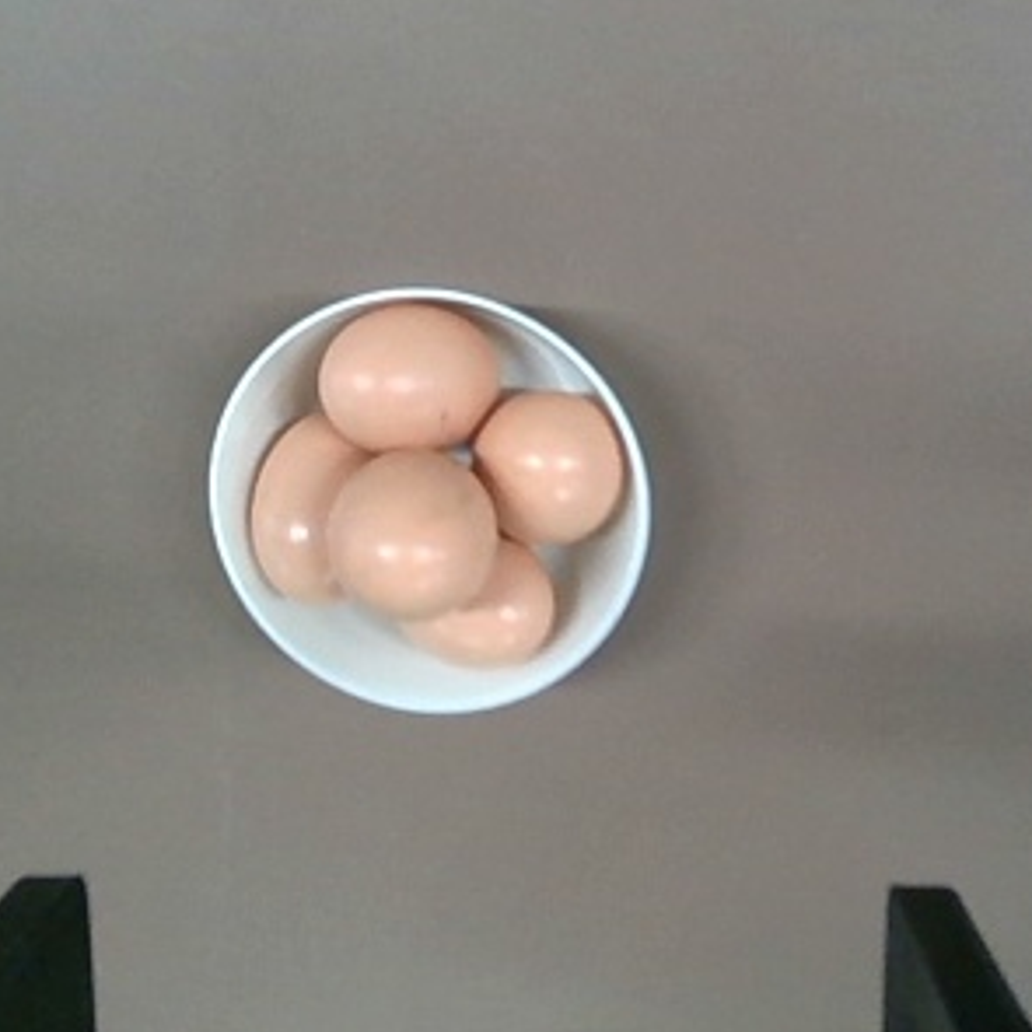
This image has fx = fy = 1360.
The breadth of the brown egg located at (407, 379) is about 1.8 in.
